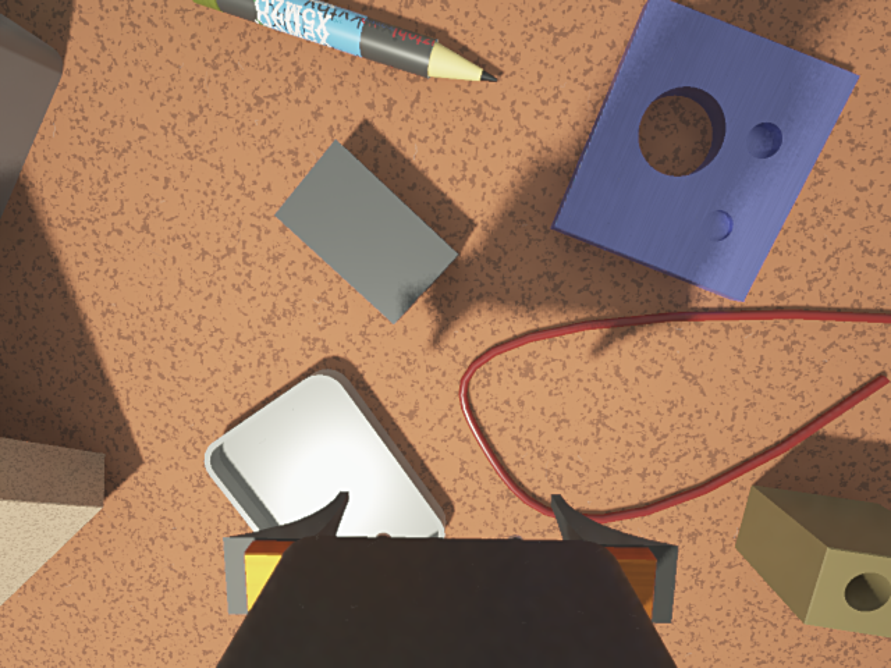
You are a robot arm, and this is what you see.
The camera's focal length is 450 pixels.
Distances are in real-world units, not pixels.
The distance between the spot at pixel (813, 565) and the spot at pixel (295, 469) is 24.1 cm.
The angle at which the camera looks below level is 80 deg.
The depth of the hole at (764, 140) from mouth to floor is 0.6 cm.
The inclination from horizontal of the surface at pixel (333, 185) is 0 deg.
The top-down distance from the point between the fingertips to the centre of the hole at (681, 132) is 17.2 cm.
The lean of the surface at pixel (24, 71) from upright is 0 deg.
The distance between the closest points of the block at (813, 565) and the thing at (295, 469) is 15.3 cm.
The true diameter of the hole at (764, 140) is 1.5 cm.
